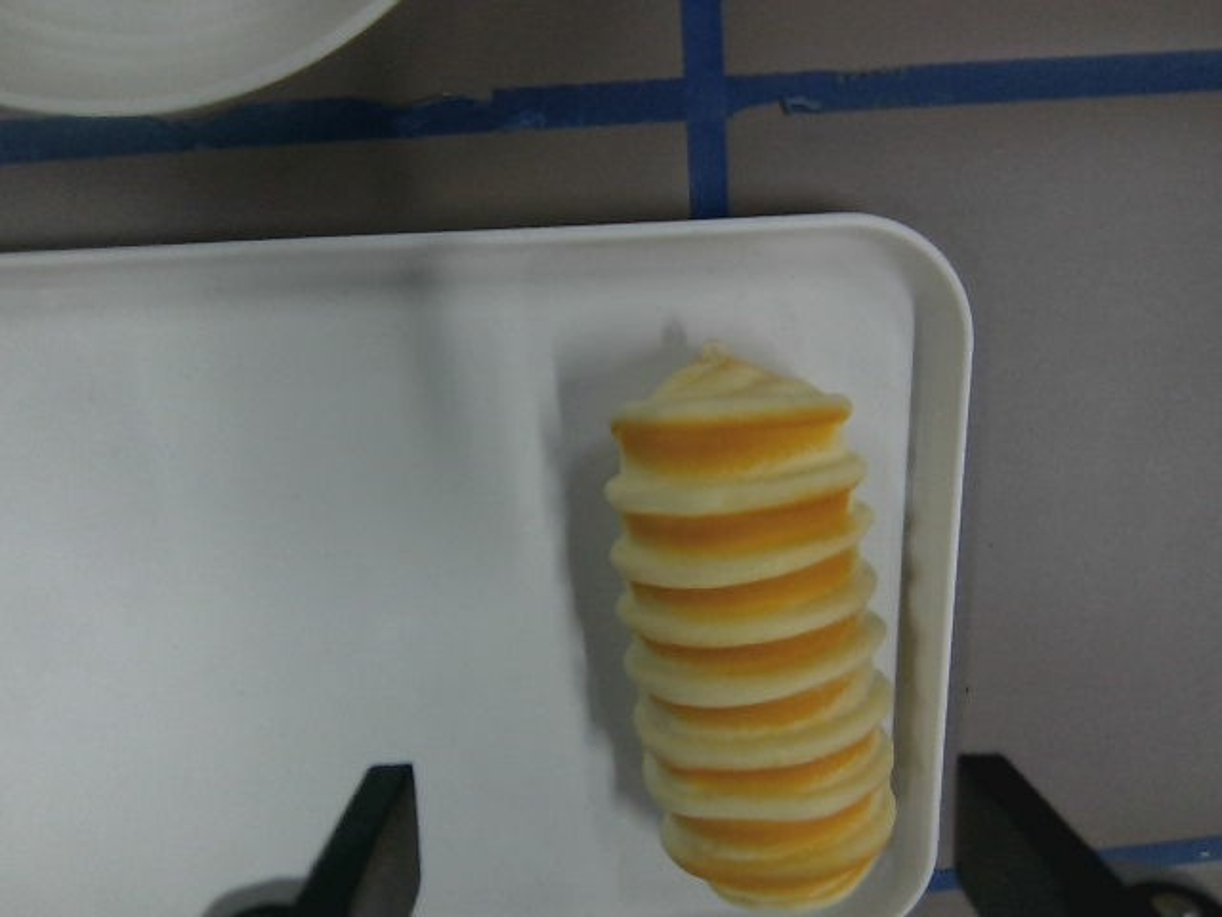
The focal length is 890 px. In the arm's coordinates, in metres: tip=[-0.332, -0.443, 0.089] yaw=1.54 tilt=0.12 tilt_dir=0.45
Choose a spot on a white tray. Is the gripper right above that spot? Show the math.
White tray: at (308, 530)
Where the gripper would land: (650, 642)
Offset right in the image ≈ -0.089 m
Offset up in the image ≈ 0.021 m
Image right, in the arm's axes = (cos(yaw), sin(yaw)) = (cos(1.54), sin(1.54)) = (0.031, 1.000)
Image up, in the arm's axes = (-sin(yaw), cos(yaw)) = (-1.000, 0.031)
Move = offset right * image right + offset up * image up = -0.089 * (0.031, 1.000) + 0.021 * (-1.000, 0.031) = (-0.024, -0.088) m
New position = tip + move = (-0.332, -0.443) + (-0.024, -0.088) = (-0.356, -0.531) m
Distance to move = sqrt((-0.024)^2 + (-0.088)^2) = 0.091 m
Lined up (within 0.02 m)? 0.091 >= 0.02, so no
